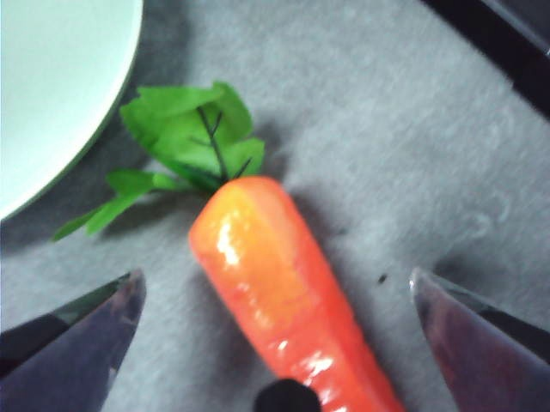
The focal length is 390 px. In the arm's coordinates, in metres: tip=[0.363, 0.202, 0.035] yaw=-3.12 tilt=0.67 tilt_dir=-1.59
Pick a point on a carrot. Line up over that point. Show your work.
Carrot: at (284, 293)
Where the gripper would land: (281, 279)
Offset right in the image ≈ 0.001 m
Offset up in the image ≈ -0.005 m
Image right, in the arm's axes = (cos(yaw), sin(yaw)) = (cos(-3.12), sin(-3.12)) = (-1.000, -0.022)
Image up, in the arm's axes = (-sin(yaw), cos(yaw)) = (0.022, -1.000)
Move = offset right × image right + offset up × image up = 0.001 × (-1.000, -0.022) + (-0.005) × (0.022, -1.000) = (-0.001, 0.005) m
Target = tip + move = (0.363, 0.202) + (-0.001, 0.005) = (0.362, 0.207) m
Distance to move = √((-0.001)² + 0.005²) = 0.005 m
Already lined up (within 0.02 m)? 0.005 < 0.02, so yes
